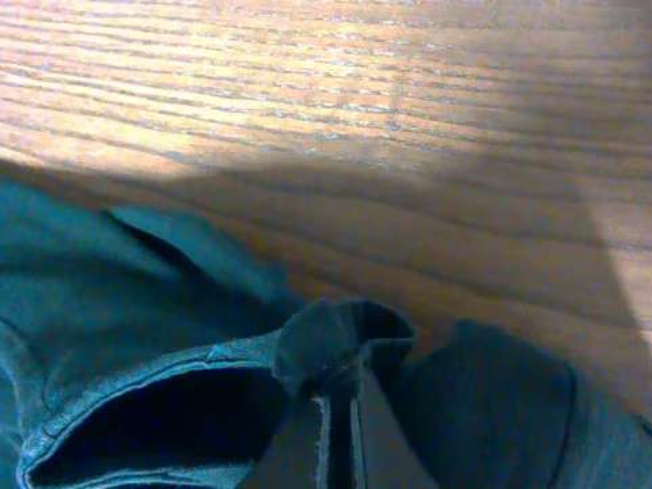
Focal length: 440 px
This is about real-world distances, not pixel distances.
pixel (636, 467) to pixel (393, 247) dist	12.2 cm.
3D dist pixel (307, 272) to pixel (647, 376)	14.1 cm.
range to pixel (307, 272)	19.7 cm.
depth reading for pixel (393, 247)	18.8 cm.
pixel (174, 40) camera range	21.3 cm.
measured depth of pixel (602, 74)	16.7 cm.
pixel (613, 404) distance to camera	16.4 cm.
